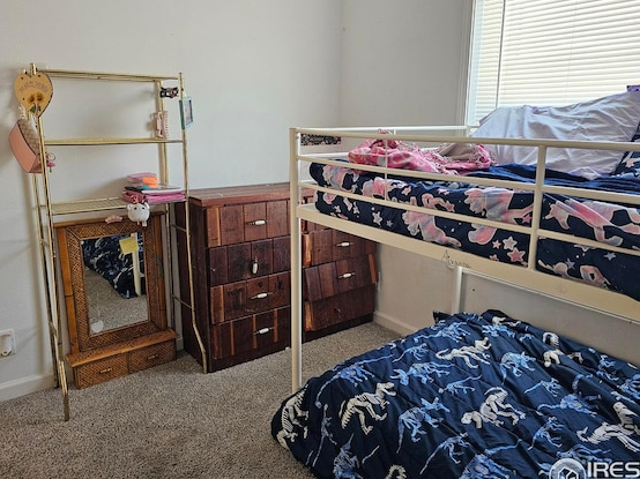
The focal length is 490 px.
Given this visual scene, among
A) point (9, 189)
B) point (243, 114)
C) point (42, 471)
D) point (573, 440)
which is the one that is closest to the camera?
point (573, 440)

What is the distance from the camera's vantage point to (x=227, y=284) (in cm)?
254

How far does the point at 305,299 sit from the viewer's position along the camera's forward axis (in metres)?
2.86

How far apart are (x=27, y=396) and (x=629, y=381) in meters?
2.64

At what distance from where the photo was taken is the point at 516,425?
63.1 inches

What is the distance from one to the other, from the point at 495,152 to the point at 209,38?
1.64 meters

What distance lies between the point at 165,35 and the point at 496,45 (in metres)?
1.69

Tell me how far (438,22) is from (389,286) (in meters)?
1.58

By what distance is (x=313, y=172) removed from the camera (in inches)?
77.7

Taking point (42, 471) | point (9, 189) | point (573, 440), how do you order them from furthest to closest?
1. point (9, 189)
2. point (42, 471)
3. point (573, 440)

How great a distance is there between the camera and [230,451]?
196cm

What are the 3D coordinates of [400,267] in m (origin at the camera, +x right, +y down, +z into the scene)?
(0.50, 0.17, 3.02)

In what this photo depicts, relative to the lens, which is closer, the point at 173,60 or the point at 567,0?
the point at 567,0

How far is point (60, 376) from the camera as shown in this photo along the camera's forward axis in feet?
7.14

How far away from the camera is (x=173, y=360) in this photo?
2.70 metres

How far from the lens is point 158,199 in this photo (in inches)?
92.7

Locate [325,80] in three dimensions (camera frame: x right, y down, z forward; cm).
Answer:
(3, -105, 317)

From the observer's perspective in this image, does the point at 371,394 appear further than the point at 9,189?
No

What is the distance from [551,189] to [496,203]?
17 centimetres

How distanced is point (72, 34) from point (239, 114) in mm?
927

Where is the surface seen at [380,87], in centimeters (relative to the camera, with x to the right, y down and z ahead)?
(38, -95, 299)

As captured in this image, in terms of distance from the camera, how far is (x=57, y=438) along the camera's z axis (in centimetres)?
205

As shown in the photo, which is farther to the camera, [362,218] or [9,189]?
[9,189]
